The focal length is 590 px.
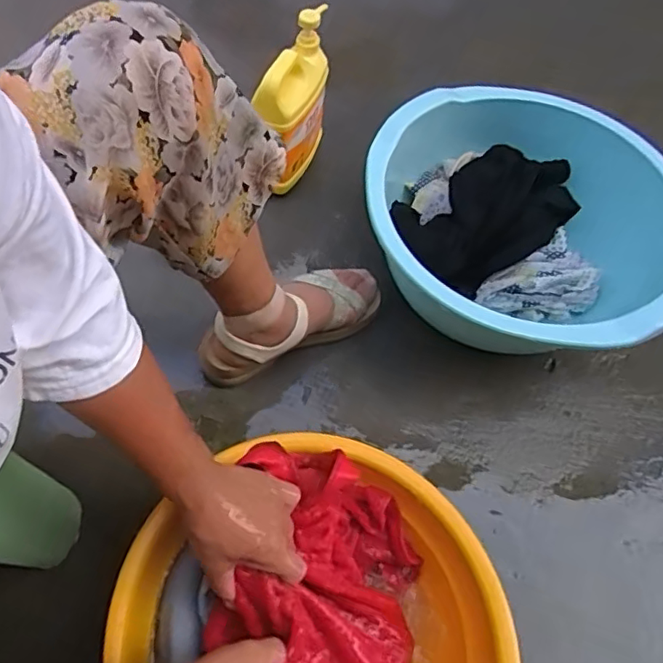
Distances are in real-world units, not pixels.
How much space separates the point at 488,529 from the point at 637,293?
358mm

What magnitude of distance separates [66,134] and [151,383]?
7.27 inches

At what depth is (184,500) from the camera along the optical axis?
1.532ft

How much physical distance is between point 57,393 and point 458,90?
704 mm

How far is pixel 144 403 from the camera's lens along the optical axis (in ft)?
1.368

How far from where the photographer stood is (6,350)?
0.289m

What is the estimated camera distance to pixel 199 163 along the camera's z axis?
1.399ft

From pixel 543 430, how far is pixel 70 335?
625mm

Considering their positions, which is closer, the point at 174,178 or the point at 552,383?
the point at 174,178

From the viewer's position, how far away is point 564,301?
82.4cm

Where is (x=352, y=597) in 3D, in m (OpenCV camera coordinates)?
(0.016, 0.250, 0.594)

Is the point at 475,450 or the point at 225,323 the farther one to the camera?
the point at 475,450

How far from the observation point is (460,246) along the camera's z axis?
2.465 ft

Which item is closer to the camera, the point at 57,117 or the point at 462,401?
the point at 57,117

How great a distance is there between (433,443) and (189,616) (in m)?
0.362

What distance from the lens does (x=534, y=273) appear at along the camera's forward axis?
2.674ft

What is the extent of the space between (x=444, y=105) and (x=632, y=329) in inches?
15.58

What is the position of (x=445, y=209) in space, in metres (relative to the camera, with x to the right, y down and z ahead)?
(0.155, -0.172, 0.827)

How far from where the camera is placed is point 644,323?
2.179 ft

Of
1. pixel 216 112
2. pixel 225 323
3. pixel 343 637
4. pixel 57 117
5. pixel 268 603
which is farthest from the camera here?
pixel 225 323

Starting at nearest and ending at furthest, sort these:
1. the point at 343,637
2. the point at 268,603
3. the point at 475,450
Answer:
the point at 268,603 → the point at 343,637 → the point at 475,450

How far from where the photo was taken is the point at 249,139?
467mm

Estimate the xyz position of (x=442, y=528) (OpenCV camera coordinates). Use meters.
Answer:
(0.103, 0.187, 0.609)
